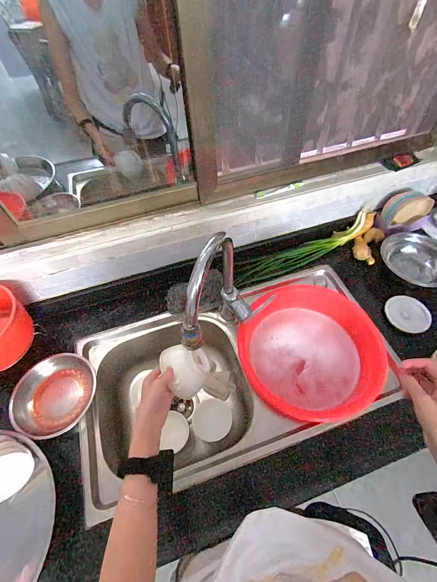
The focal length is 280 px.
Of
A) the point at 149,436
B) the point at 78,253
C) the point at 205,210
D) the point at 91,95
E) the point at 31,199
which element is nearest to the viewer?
the point at 149,436

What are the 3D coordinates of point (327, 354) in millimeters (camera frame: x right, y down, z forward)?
(294, 172, 754)

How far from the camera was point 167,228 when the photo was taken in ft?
2.306

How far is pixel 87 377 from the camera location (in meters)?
0.667

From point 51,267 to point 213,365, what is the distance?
0.524m

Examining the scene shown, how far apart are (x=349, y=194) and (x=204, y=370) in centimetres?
64.3

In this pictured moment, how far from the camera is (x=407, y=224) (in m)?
0.880

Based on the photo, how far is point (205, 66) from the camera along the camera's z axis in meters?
0.504

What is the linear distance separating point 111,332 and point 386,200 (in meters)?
0.907

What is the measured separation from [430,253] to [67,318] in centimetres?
101.3

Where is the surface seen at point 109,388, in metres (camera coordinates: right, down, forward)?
(-0.282, 0.251, 0.722)

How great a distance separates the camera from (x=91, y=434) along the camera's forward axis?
24.43 inches

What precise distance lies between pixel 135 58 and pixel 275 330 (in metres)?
1.100

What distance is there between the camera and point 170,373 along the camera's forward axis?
53.2 cm

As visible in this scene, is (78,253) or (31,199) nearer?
(78,253)

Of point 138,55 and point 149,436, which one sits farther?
point 138,55

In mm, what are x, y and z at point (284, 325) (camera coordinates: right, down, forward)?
(191, 100, 815)

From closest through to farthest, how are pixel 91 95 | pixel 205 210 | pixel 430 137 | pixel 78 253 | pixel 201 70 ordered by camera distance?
pixel 201 70 → pixel 78 253 → pixel 205 210 → pixel 430 137 → pixel 91 95

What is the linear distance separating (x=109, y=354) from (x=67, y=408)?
151 millimetres

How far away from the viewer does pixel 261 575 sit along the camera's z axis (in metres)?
0.351

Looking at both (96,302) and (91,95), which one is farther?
(91,95)

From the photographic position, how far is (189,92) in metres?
0.527

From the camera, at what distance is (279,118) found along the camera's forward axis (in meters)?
0.697
